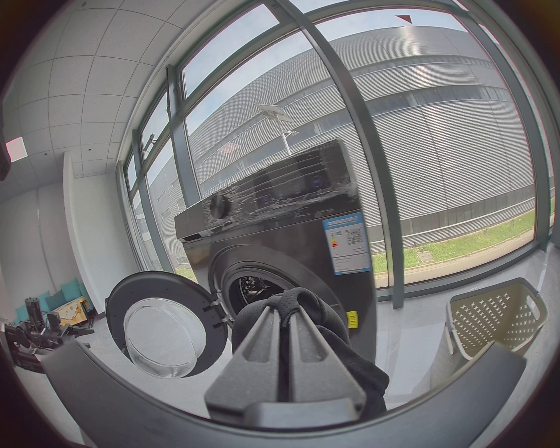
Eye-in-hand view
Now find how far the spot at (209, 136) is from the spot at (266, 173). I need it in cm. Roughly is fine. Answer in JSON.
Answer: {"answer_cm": 130}
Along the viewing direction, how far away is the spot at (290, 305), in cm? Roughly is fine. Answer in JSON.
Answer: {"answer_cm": 8}
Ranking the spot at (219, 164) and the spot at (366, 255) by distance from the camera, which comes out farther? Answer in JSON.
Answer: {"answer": "spot at (219, 164)"}
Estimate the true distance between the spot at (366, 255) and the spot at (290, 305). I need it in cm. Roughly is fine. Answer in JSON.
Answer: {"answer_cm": 21}
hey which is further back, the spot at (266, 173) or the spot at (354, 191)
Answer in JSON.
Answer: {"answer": "spot at (266, 173)"}
